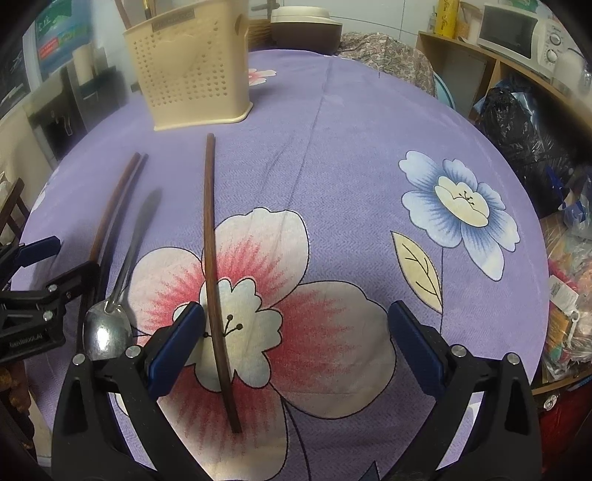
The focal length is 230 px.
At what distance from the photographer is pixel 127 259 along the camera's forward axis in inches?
5.10

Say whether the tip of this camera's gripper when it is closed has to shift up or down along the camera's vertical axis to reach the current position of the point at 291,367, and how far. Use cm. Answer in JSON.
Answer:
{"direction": "down", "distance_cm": 2.6}

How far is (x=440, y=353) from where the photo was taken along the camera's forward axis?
0.064 metres

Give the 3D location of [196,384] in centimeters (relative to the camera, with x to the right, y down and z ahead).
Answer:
(-5.1, 7.4, 9.0)

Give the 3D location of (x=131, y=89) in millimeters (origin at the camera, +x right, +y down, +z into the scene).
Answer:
(-698, -629, 608)

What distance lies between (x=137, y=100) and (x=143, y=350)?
21.85 inches

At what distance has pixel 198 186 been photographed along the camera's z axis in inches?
6.70

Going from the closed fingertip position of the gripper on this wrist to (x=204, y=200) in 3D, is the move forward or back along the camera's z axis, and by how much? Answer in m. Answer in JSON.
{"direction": "forward", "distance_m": 0.030}

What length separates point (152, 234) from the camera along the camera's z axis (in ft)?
0.465

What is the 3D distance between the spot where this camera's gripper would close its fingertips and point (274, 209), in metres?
0.064

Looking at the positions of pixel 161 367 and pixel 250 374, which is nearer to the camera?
pixel 161 367

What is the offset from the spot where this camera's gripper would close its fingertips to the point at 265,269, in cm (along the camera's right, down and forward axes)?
(-1.9, -1.9, 0.0)

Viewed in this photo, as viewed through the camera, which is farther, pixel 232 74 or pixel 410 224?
pixel 232 74

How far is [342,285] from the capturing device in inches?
4.88

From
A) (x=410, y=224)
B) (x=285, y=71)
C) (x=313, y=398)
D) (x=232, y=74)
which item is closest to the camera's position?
(x=313, y=398)

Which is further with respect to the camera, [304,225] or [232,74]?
[232,74]

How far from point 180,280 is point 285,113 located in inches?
8.75

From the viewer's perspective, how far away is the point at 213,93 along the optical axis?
0.663 ft

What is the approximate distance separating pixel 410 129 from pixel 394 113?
0.151ft

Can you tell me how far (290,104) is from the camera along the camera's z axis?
0.261 m

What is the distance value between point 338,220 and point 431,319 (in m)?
0.088

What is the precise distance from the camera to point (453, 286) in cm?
12.0

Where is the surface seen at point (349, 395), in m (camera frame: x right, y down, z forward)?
(0.026, 0.076, 0.089)

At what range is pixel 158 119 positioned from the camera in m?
0.226

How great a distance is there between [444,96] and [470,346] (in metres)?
1.040

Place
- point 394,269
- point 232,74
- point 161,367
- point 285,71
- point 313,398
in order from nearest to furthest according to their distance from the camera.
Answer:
point 161,367, point 313,398, point 394,269, point 232,74, point 285,71
